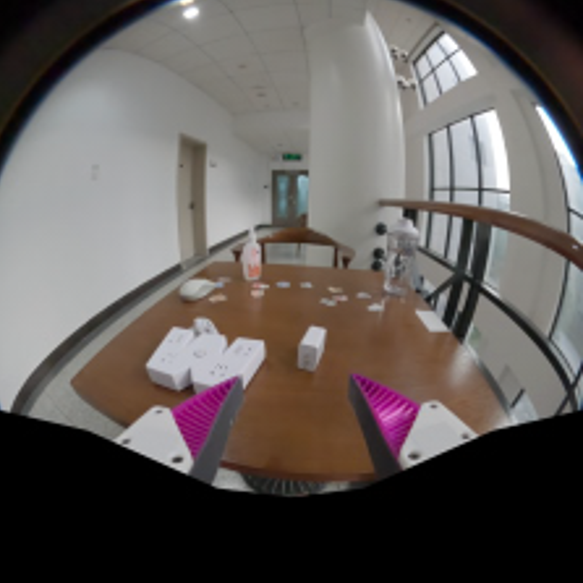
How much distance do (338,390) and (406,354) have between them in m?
0.152

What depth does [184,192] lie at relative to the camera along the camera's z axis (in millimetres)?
3070

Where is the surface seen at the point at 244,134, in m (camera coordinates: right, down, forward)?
(-1.118, -3.735, 4.425)

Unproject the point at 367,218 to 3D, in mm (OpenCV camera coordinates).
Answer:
(545, -525, 1524)

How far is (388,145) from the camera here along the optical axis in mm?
1350

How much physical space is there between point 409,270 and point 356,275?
213mm

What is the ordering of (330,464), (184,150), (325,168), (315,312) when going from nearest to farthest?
(330,464) → (315,312) → (325,168) → (184,150)

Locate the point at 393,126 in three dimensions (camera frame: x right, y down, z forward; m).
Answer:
(0.814, -1.307, 1.316)

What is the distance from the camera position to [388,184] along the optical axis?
1.449 meters

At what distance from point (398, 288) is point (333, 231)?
1.191 meters

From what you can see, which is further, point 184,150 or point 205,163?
point 205,163

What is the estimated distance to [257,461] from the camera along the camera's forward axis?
0.180m

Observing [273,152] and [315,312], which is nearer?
[315,312]

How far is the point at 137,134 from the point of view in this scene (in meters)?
1.581

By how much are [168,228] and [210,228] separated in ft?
4.205

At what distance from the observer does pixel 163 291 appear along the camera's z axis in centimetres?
239.5

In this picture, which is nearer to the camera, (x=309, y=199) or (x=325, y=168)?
(x=325, y=168)

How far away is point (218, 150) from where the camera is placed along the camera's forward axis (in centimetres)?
369.0

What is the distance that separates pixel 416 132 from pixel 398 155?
5605 millimetres

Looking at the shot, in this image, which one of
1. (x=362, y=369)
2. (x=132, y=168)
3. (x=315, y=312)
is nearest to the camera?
(x=362, y=369)

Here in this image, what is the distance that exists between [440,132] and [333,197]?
569.9 centimetres

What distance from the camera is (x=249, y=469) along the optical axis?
17.6 cm

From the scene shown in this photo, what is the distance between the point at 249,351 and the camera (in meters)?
0.302
